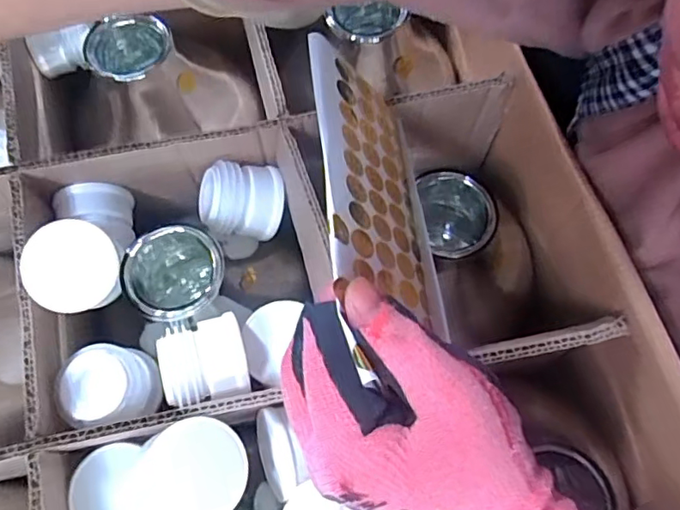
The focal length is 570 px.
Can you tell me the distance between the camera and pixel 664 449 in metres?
0.28

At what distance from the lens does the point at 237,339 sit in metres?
0.28

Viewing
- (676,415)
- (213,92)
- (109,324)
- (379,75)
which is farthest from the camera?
(213,92)

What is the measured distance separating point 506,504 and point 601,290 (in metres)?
0.15

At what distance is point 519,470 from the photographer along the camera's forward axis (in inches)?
7.68

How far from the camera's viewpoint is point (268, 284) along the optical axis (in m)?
0.35

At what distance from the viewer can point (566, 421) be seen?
311 mm

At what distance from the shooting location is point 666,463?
28.5 centimetres

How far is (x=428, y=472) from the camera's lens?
181 mm

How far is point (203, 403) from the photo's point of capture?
0.846ft

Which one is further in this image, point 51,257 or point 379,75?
point 379,75

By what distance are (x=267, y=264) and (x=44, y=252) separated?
0.13 metres

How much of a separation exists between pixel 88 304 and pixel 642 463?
0.988ft

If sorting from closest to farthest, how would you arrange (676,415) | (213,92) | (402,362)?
1. (402,362)
2. (676,415)
3. (213,92)

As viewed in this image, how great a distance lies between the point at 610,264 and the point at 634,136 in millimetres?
64

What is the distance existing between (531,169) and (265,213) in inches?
6.49

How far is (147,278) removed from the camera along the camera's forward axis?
0.963 ft

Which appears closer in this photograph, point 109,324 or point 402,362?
point 402,362

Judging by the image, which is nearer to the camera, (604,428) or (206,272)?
(206,272)

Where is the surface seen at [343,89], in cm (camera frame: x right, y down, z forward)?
(0.1, -7.6, 26.0)

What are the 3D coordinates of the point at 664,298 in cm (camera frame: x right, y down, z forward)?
(17.1, 2.3, 29.7)

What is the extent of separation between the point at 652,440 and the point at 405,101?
0.22m

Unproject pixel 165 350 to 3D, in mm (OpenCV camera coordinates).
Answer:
(-86, 47, 278)
